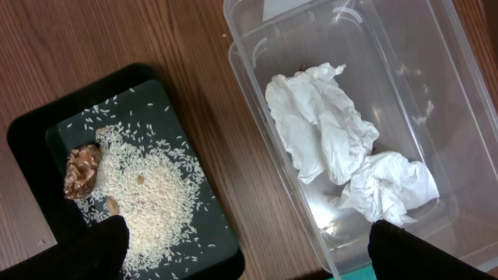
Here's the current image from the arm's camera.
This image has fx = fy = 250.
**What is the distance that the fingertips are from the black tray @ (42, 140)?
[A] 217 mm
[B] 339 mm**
B

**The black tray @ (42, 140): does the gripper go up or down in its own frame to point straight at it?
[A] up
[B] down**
B

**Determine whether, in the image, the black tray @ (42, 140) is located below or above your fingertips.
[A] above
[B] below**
A

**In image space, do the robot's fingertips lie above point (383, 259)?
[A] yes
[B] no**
A

